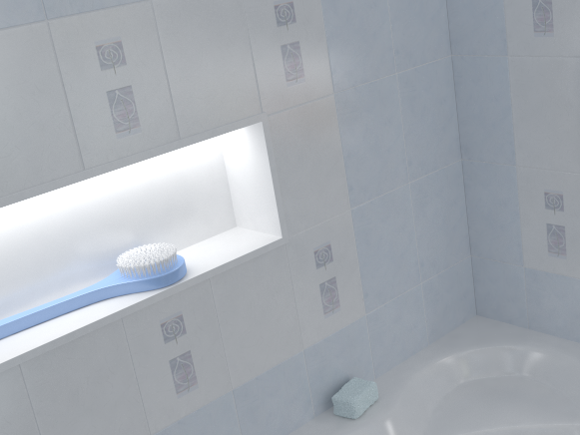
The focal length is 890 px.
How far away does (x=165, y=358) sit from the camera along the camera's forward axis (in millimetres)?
2163

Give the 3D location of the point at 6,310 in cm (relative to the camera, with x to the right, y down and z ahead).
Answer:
(-65, 22, 209)

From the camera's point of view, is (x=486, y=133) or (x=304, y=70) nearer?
(x=304, y=70)

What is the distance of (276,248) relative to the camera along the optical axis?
235cm

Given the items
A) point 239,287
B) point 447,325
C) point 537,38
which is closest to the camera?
point 239,287

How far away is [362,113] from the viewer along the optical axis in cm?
248

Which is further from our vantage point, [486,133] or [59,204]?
[486,133]

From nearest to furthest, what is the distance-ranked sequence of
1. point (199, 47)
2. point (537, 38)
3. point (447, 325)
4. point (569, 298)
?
point (199, 47), point (537, 38), point (569, 298), point (447, 325)

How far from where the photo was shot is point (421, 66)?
2617 mm

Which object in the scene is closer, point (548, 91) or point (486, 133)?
point (548, 91)

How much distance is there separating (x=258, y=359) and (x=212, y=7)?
914 mm

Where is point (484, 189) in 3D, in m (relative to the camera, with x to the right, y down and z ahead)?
(0.62, -0.09, 2.77)

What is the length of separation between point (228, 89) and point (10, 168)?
0.57 metres

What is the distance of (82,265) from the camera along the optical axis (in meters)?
2.20

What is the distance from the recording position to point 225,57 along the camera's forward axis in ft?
7.06

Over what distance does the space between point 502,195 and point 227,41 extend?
105 cm

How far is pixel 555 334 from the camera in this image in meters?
2.74

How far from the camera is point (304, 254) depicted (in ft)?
7.93

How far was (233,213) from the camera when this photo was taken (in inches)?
97.6

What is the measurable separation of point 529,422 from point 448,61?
1.10 meters

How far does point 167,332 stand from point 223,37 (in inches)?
28.5

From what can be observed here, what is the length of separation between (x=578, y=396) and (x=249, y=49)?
1.36 meters

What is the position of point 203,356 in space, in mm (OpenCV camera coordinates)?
(-218, 351, 2237)
